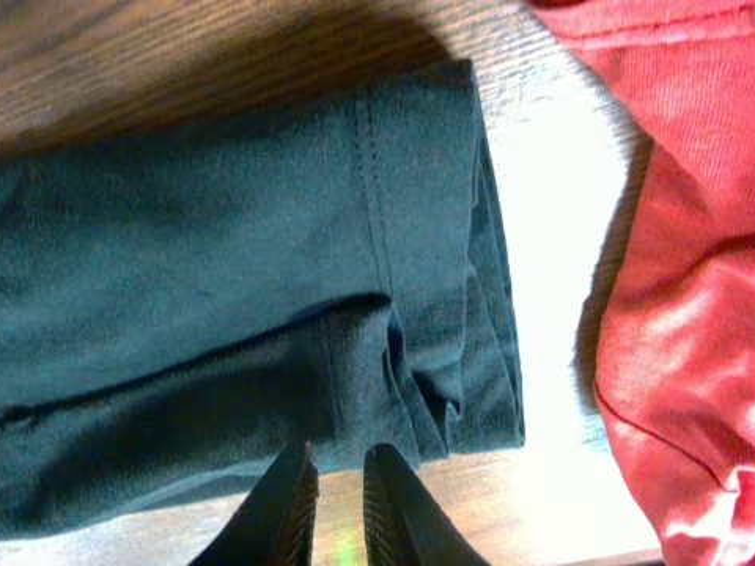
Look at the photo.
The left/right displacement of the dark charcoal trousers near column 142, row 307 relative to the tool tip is 2.3 in left.
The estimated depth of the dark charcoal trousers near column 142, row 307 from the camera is 5.8 in.
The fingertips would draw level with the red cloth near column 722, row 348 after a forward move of 1.9 in.
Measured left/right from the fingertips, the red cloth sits 4.1 in right.
